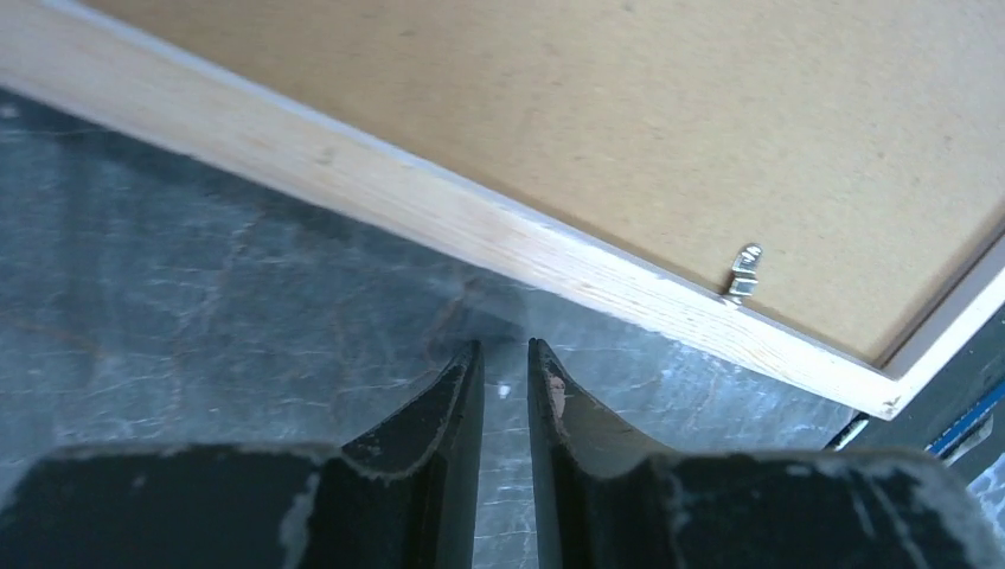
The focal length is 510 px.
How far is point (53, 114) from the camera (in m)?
0.097
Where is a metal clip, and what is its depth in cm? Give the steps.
Location: (744, 266)
Opposite edges: (735, 305), (754, 243)
Size in the image = √((754 - 735)² + (305 - 243)²) = 65 px
Real size ≈ 2.0 cm
Distance from the camera = focal length × real size / size in the image = 510 × 2.0 / 65 = 15.7 cm
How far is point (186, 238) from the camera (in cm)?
11.4
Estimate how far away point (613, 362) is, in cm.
16.8
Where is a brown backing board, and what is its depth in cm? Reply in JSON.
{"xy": [706, 127], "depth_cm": 12.5}
